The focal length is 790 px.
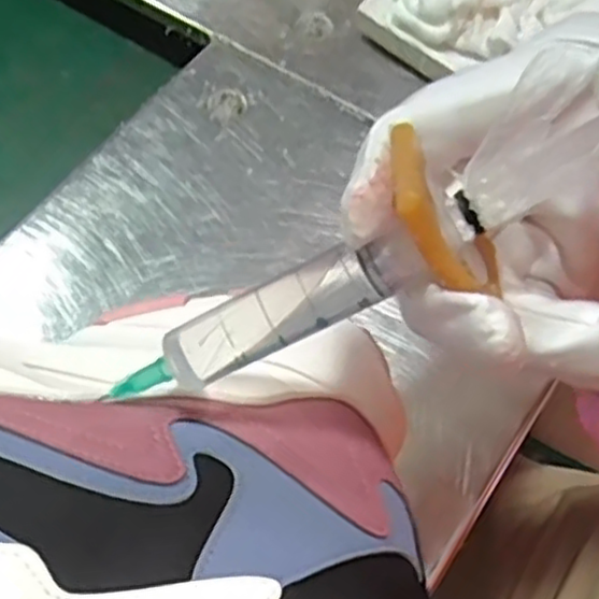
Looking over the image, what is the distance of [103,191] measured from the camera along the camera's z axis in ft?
1.21

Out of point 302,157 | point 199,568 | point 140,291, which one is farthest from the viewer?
point 302,157

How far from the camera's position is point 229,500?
0.19m

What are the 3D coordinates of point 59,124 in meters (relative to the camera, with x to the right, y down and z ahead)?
(-0.128, -0.093, 0.432)

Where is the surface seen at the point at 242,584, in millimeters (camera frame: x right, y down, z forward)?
(-13, 65, 176)

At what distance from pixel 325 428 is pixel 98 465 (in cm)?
6.7

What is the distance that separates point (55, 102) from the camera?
438mm

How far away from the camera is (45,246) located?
354 millimetres

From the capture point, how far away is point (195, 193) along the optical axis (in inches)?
14.58

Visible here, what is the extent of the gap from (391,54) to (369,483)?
10.49 inches

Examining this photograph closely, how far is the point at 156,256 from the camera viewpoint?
13.85 inches

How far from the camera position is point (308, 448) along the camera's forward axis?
216 millimetres

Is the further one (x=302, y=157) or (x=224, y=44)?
(x=224, y=44)

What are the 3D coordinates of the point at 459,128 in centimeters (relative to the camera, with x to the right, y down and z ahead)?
(3.8, -4.0, 18.7)

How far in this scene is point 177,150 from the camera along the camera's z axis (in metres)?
0.38

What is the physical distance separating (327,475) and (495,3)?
291 mm

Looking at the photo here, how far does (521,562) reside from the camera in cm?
49.6

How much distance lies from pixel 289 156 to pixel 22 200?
142mm

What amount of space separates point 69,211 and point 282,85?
0.12 m

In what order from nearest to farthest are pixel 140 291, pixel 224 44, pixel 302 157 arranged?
pixel 140 291
pixel 302 157
pixel 224 44

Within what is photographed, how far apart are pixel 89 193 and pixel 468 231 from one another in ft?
0.79
